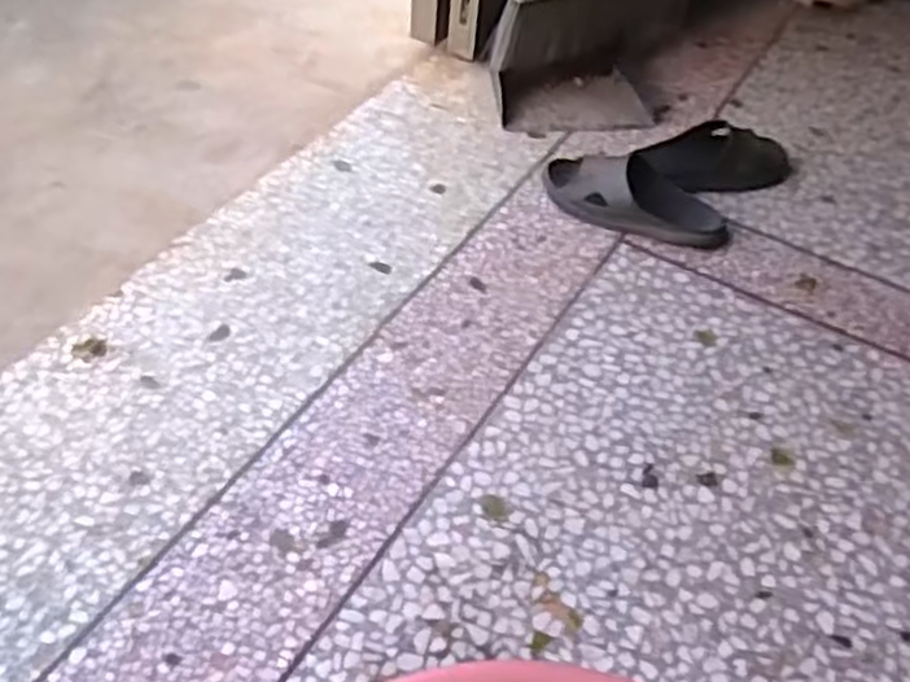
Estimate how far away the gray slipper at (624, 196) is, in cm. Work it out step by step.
Edges: (542, 176), (724, 218)
Physical size across the line of sight ≈ 27.4 cm
Size in pixels = √((724 − 542)² + (218 − 176)²) = 187 px
Focal length ≈ 920 px
Depth = focal length × physical size ÷ size in pixels = 920 × 27.4 ÷ 187 = 134.8 cm
